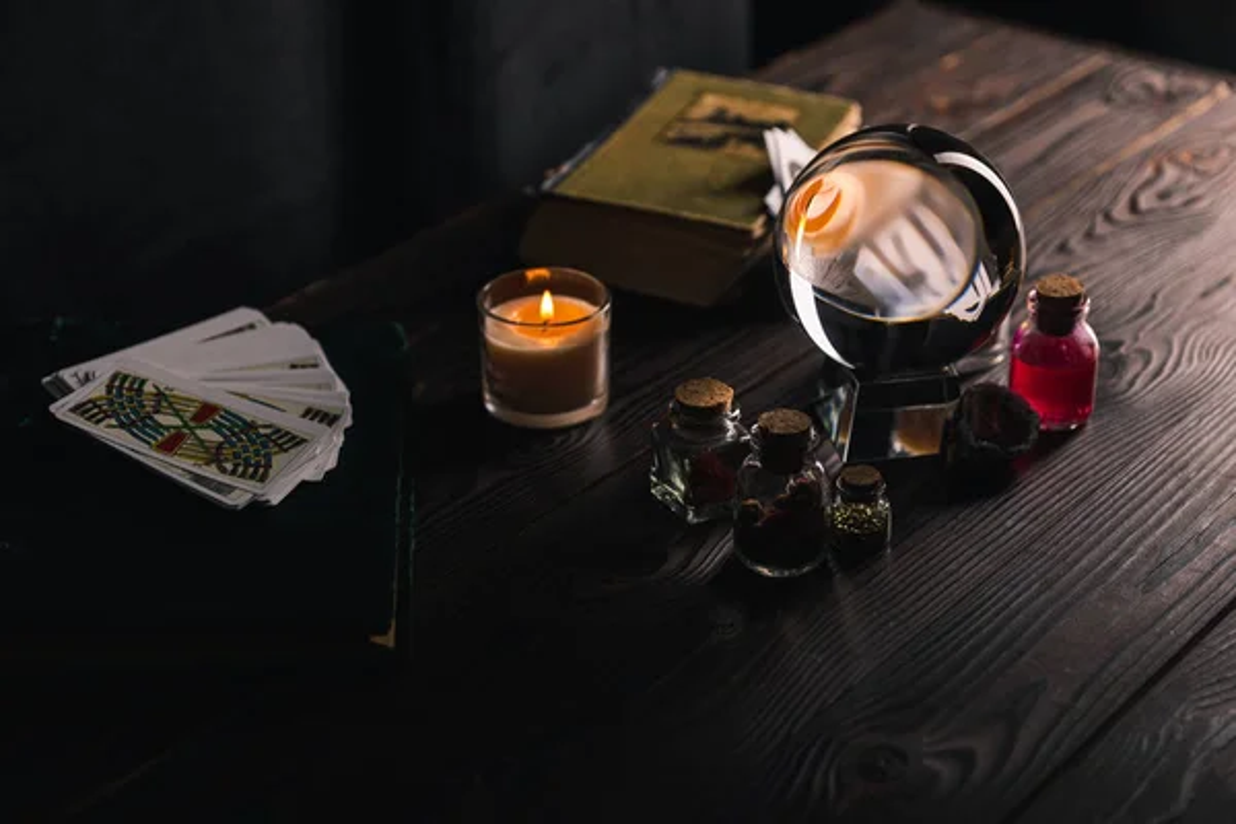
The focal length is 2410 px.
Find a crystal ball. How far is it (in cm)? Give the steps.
Location: (899, 250)
Edge pixels: (804, 330), (996, 169)
Apparent size = sqrt((996 - 804)^2 + (330 - 169)^2) = 251 px
Actual size: about 10.8 cm
Distance from the camera = focal length * actual size / apparent size = 2410 * 10.8 / 251 = 103.7 cm
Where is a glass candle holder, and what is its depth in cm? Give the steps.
Location: (544, 347)
Edge pixels: (542, 268), (546, 427)
Apparent size = sqrt((546 - 542)^2 + (427 - 268)^2) = 159 px
Actual size: about 7.3 cm
Distance from the camera = focal length * actual size / apparent size = 2410 * 7.3 / 159 = 110.6 cm
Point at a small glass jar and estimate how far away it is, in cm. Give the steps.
Location: (781, 497)
Edge pixels: (779, 577), (785, 410)
Apparent size = sqrt((785 - 779)^2 + (577 - 410)^2) = 167 px
Actual size: about 7.0 cm
Distance from the camera = focal length * actual size / apparent size = 2410 * 7.0 / 167 = 101.0 cm
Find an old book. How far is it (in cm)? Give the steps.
Location: (678, 186)
Edge pixels: (530, 264), (831, 95)
Apparent size = sqrt((831 - 530)^2 + (264 - 95)^2) = 345 px
Actual size: about 17.8 cm
Distance from the camera = focal length * actual size / apparent size = 2410 * 17.8 / 345 = 124.3 cm
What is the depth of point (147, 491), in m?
1.021
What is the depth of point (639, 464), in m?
1.098
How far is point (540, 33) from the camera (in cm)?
157.4
